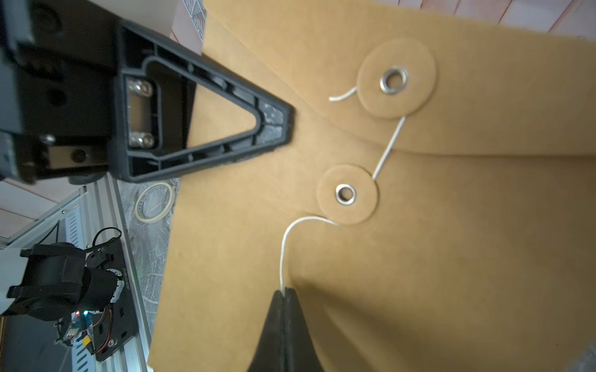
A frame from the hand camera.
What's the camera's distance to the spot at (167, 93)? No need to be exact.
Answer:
10 centimeters
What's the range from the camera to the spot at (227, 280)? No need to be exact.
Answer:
11 centimeters
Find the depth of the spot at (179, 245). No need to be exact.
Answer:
12 centimeters
